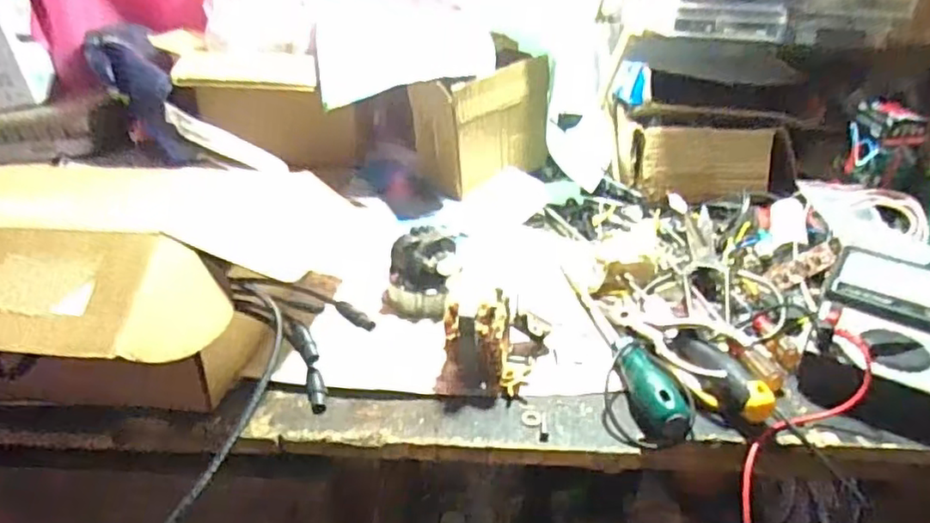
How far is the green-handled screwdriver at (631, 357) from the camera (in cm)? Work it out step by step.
Opposite edges: (564, 268), (652, 443)
Real size across the line of sight ≈ 16.1 cm
Apparent size = sqrt((652 - 564)^2 + (443 - 268)^2) = 196 px
Focal length ≈ 630 px
Distance from the camera = focal length * real size / apparent size = 630 * 16.1 / 196 = 51.8 cm
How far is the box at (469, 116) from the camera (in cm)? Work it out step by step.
Opposite edges: (495, 33), (494, 175)
Real size across the line of sight ≈ 17.1 cm
Apparent size = sqrt((495 - 494)^2 + (175 - 33)^2) = 142 px
Distance from the camera = focal length * real size / apparent size = 630 * 17.1 / 142 = 75.9 cm
